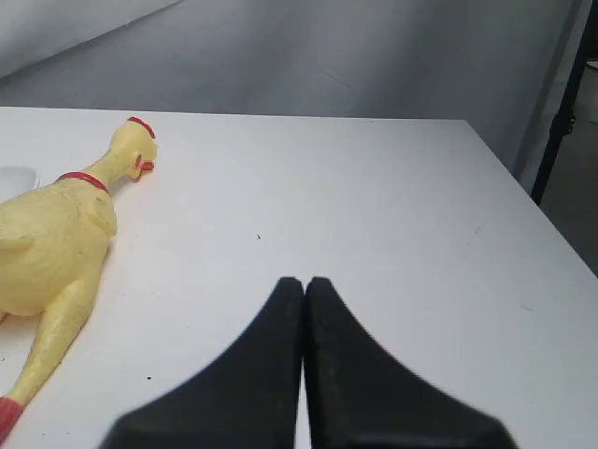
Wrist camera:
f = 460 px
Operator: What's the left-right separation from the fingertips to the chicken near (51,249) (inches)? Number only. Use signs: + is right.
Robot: -6.6
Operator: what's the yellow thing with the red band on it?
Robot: It's a rubber chicken toy.
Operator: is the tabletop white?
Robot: Yes, it's white
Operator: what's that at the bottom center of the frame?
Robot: the gripper's dark fingers
